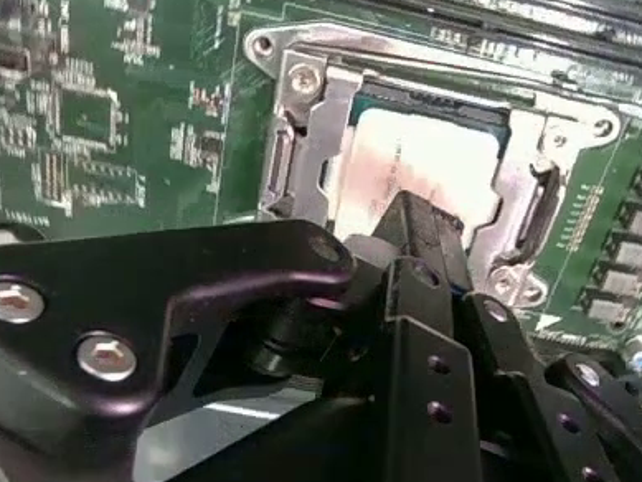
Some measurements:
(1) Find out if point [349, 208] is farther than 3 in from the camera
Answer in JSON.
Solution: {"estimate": true}
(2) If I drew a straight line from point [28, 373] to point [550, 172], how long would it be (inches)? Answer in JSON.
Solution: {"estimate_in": 6.0}
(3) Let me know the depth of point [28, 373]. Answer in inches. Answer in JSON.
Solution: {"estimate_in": 2.7}
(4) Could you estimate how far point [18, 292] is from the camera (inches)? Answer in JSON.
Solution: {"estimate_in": 3.0}
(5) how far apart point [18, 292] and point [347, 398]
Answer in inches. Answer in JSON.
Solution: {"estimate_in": 1.7}
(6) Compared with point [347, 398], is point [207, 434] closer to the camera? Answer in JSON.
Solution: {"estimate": false}
